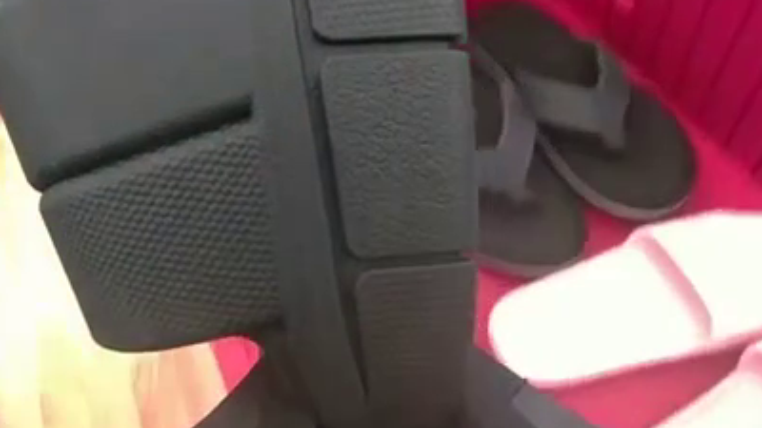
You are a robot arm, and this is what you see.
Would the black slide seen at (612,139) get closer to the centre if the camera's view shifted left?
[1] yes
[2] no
2
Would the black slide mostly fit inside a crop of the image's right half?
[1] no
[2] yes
2
